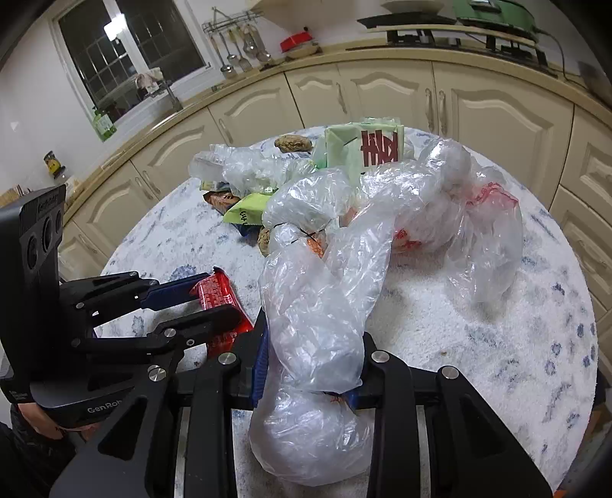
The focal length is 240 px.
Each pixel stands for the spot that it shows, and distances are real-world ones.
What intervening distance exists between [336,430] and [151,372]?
73 millimetres

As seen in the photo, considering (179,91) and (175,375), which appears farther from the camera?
(179,91)

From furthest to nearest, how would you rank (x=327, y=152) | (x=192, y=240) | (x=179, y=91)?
(x=179, y=91), (x=192, y=240), (x=327, y=152)

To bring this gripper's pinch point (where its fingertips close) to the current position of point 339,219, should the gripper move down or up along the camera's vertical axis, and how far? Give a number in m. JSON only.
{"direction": "up", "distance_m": 0.054}

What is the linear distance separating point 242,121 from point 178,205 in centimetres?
90.1

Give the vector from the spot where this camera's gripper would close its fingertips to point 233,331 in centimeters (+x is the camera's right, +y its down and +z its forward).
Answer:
(-4.1, 1.0, 0.0)

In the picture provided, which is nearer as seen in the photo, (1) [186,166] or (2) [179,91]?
(1) [186,166]

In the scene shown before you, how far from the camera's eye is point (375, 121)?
15.8 centimetres

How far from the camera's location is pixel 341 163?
0.171 metres

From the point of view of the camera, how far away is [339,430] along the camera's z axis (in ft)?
0.240

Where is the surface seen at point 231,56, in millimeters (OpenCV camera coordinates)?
(-470, -1341, 1148)

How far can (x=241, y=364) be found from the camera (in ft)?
0.251

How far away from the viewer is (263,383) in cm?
7.7

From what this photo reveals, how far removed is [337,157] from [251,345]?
0.479 feet

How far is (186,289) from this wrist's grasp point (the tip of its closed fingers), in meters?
0.088

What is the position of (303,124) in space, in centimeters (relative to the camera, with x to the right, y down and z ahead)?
(1.6, -68.7, 114.5)

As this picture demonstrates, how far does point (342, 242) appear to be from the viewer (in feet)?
0.370

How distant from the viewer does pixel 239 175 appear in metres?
0.188

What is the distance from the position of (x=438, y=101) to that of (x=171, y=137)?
41.16 inches

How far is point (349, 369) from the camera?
0.249 feet

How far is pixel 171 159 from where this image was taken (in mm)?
910

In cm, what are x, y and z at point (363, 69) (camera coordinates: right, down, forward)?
(21.3, -61.4, 59.6)

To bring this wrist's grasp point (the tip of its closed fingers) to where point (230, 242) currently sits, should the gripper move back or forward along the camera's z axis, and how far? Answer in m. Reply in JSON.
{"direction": "forward", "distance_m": 0.076}

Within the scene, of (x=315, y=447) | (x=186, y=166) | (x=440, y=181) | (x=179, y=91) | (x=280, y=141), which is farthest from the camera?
(x=179, y=91)

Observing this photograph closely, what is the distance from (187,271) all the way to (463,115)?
27.85 inches

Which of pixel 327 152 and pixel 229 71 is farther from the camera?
pixel 229 71

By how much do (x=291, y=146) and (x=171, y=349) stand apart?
253 millimetres
